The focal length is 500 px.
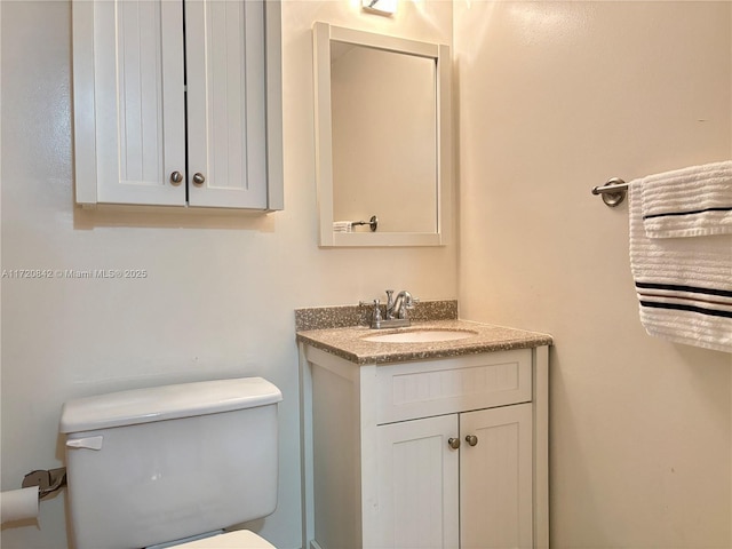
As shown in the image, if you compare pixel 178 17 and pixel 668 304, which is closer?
pixel 668 304

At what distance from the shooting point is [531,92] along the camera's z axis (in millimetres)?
1486

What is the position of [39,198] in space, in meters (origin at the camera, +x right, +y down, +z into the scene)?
(-0.86, -0.20, 1.32)

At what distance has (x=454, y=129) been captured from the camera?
1849mm

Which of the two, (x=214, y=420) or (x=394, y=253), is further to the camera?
(x=394, y=253)

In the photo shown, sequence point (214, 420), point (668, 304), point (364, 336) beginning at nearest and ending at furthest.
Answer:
1. point (668, 304)
2. point (214, 420)
3. point (364, 336)

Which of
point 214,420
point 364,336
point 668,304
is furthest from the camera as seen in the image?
point 364,336

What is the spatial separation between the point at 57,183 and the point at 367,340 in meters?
0.95

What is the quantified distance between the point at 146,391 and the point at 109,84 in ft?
2.60

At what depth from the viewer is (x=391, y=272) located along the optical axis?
5.81 ft

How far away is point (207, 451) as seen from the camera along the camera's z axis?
4.12 ft

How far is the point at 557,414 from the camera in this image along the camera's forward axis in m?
1.46

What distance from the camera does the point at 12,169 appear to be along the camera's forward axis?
129cm

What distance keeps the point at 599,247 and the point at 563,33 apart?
1.97 feet

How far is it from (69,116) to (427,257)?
3.88 feet

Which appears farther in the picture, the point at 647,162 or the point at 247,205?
the point at 247,205

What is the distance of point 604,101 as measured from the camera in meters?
1.27

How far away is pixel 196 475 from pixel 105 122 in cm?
91

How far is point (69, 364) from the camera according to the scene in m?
1.35

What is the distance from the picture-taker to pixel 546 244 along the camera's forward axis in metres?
1.46

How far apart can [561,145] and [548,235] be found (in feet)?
0.82

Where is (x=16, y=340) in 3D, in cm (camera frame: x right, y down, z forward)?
(-91, 17, 130)

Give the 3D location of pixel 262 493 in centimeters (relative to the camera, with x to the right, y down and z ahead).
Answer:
(-27, 58, 132)
